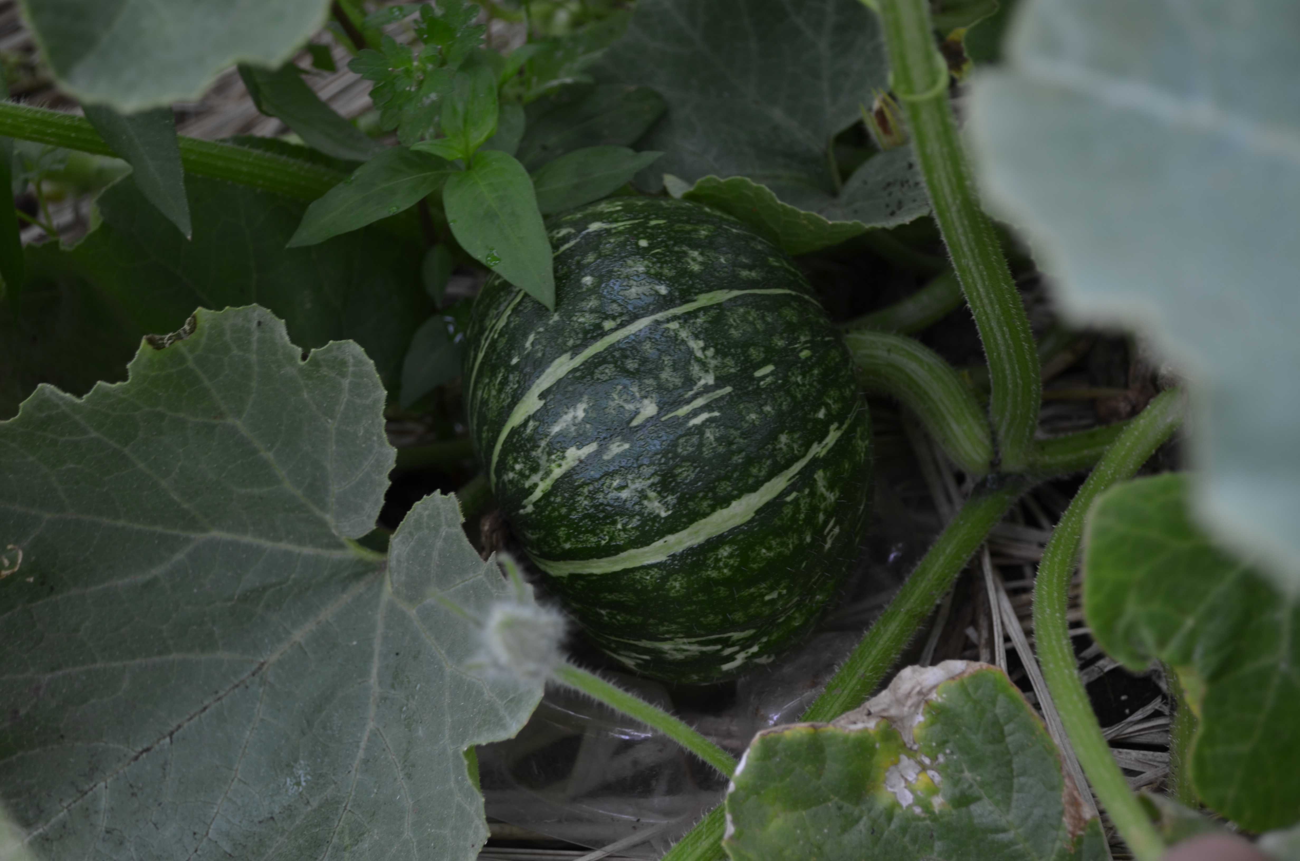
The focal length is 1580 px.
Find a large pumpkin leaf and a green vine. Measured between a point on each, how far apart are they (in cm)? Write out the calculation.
Large pumpkin leaf: pixel (258, 269), depth ~ 62.8 cm
Green vine: pixel (926, 393), depth ~ 58.9 cm
Gap across the image ~ 26.4 cm
Depth gap = 62.8 - 58.9 = 3.9 cm
Total distance = sqrt(gap across the image**2 + depth gap**2) = sqrt(26.4**2 + 3.9**2) = 26.7 cm
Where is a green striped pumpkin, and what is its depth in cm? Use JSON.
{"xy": [675, 439], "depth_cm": 51.8}
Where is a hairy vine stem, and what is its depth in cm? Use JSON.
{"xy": [914, 600], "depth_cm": 57.5}
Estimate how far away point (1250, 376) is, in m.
0.335
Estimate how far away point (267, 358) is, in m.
0.531
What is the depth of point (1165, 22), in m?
0.364
